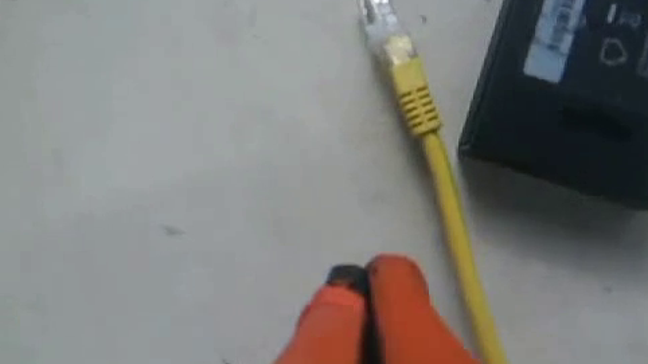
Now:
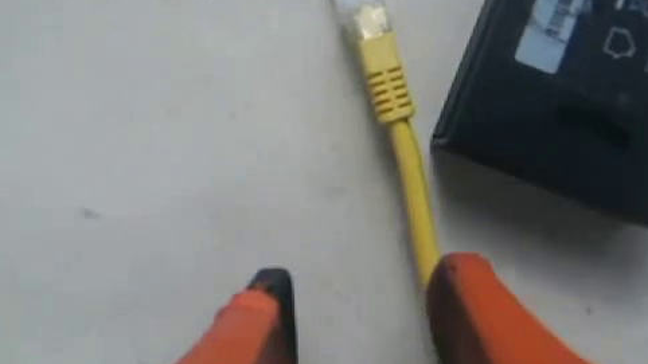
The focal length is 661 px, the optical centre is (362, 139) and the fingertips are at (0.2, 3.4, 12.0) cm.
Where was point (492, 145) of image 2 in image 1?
[508, 147]
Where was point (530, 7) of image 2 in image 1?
[533, 27]
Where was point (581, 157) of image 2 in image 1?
[587, 152]
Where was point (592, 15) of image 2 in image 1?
[587, 30]
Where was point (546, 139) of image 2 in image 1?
[555, 138]
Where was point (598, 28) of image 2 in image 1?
[594, 41]
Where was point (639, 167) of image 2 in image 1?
[638, 157]
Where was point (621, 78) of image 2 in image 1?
[616, 82]
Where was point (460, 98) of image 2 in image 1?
[479, 109]
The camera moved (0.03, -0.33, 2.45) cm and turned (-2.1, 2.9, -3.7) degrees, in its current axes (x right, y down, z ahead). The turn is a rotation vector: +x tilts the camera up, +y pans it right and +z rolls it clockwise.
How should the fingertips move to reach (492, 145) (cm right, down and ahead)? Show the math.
Same point in image 1: (508, 147)
Lens distortion: small
With the camera's turn undone = (508, 147) rotated by (2.1, -2.9, 3.7) degrees = (473, 131)
Shift in x = 473 − 492 = -19 px
Pixels from centre = 473 − 362 = 111 px
Depth = (focal length × move right − pixels from centre × move ahead) / shift = (661 × 0.03 − 111 × 2.45) / (-19) = (19.83 − 271.95) / (-19) = -252.12 / (-19) = 13.3 cm
Right of the camera = (x − centre x) × depth / focal length = (492 − 362) × 13.3 / 661 = 2.6 cm
Down from the camera = (y − centre y) × depth / focal length = (145 − 139) × 13.3 / 661 = 0.1 cm
Offset = (right, down, depth) − fingertips = (2.6, 0.1, 13.3) − (0.2, 3.4, 12.0) = (2.4, -3.3, 1.3) cm
Between the fingers? no
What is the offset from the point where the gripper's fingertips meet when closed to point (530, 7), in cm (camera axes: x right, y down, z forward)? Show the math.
Same point in image 1: (533, 27)
Lens distortion: small
With the camera's turn undone = (533, 27) rotated by (2.1, -2.9, 3.7) degrees = (506, 14)
Shift in x = 506 − 530 = -24 px
Pixels from centre = 506 − 362 = 144 px
Depth = (focal length × move right − pixels from centre × move ahead) / shift = (661 × 0.03 − 144 × 2.45) / (-24) = (19.83 − 352.8) / (-24) = -332.97 / (-24) = 13.9 cm
Right of the camera = (x − centre x) × depth / focal length = (530 − 362) × 13.9 / 661 = 3.5 cm
Down from the camera = (y − centre y) × depth / focal length = (7 − 139) × 13.9 / 661 = -2.8 cm
Offset = (right, down, depth) − fingertips = (3.5, -2.8, 13.9) − (0.2, 3.4, 12.0) = (3.3, -6.2, 1.9) cm
Between the fingers? no
